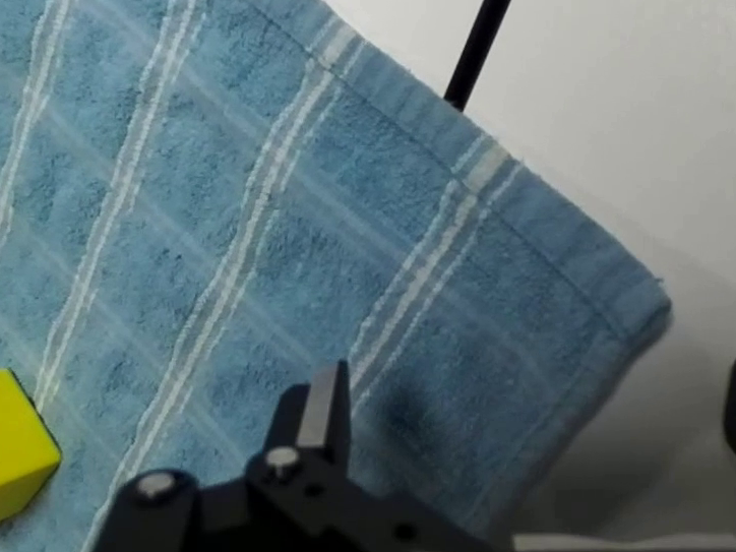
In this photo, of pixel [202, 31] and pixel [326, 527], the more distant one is pixel [202, 31].
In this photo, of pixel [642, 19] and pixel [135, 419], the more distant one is pixel [135, 419].
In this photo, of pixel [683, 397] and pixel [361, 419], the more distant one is pixel [361, 419].
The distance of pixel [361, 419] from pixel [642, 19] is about 13.1 centimetres.
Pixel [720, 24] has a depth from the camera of 14.8 centimetres.
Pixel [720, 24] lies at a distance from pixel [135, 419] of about 23.1 centimetres.
